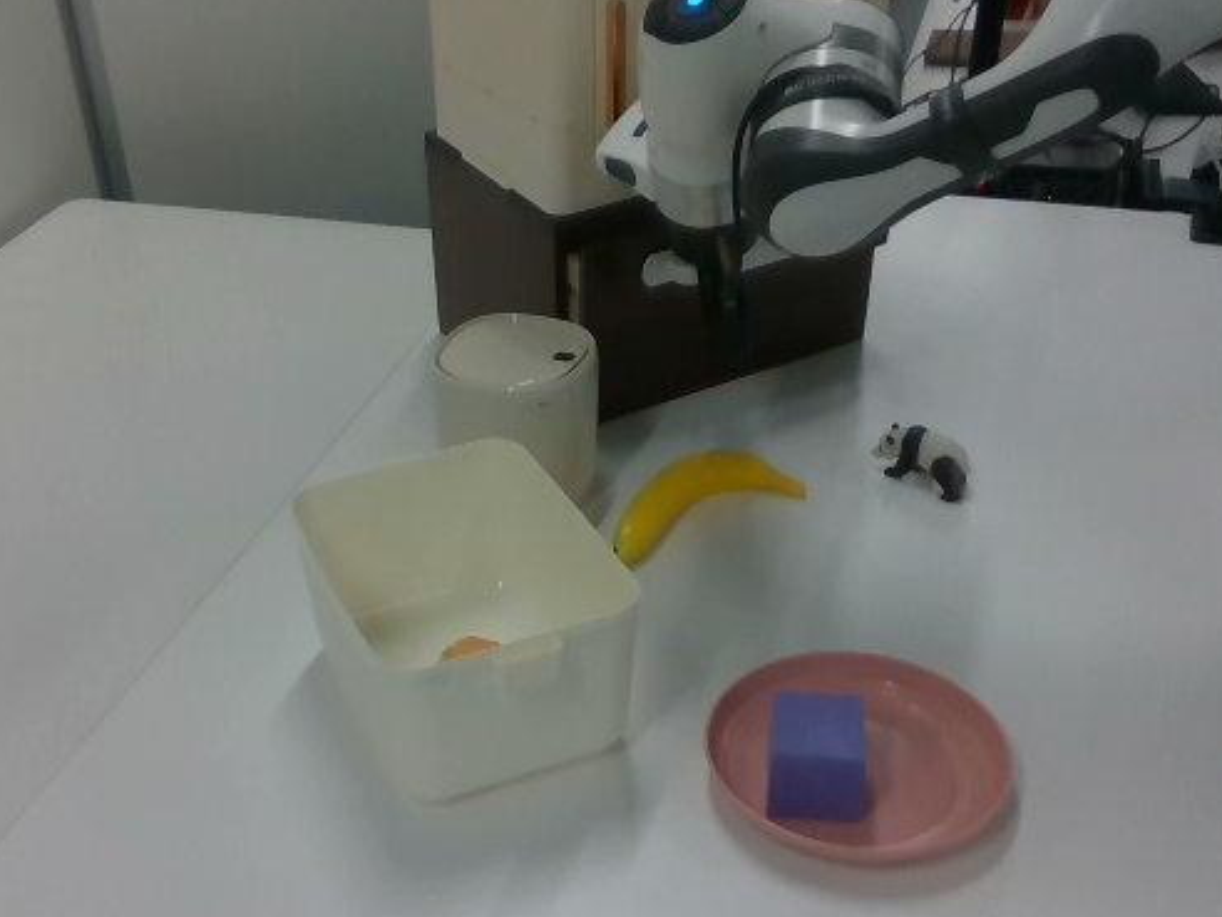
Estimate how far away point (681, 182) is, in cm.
109.4
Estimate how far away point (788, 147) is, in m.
0.97
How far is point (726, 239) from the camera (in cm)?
115.4
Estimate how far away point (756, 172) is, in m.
0.98
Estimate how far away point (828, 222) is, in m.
0.97
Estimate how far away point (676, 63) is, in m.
1.00
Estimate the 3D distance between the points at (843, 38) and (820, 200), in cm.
11.9
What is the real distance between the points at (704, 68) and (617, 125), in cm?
16.9
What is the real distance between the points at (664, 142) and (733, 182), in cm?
6.1
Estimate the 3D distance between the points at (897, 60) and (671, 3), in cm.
15.7
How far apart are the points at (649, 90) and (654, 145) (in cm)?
6.2
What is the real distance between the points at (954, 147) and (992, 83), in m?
0.04
